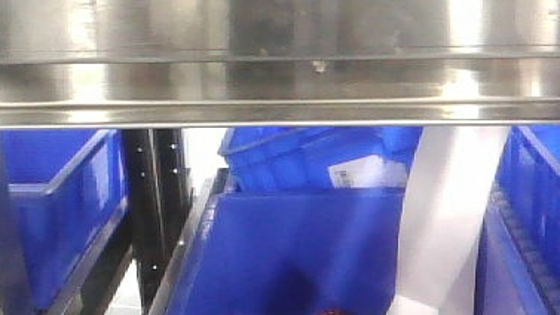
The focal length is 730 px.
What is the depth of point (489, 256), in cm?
86.3
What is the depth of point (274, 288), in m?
0.961
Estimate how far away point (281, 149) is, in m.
0.959
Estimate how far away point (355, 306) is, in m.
0.955
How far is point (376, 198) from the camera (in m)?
0.931
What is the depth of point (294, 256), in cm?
94.4
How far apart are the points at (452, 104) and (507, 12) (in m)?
0.059
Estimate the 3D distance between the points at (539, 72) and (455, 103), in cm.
4.3
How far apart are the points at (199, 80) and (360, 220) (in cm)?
60.6
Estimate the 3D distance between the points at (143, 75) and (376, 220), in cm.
62.3
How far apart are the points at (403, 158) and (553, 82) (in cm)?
61.7
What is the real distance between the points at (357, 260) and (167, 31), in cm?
68.1
